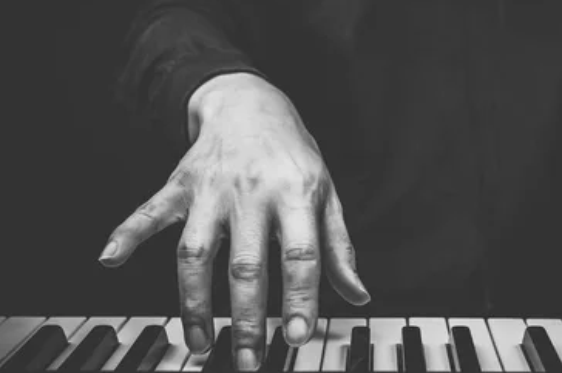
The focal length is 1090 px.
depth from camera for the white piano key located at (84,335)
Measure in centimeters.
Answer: 63.6cm
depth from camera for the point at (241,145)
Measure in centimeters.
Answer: 59.1cm
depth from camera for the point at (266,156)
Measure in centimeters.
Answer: 58.5cm
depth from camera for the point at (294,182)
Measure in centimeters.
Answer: 57.6cm
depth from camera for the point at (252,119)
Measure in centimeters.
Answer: 61.6cm
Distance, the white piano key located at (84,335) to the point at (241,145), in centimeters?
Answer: 15.4cm
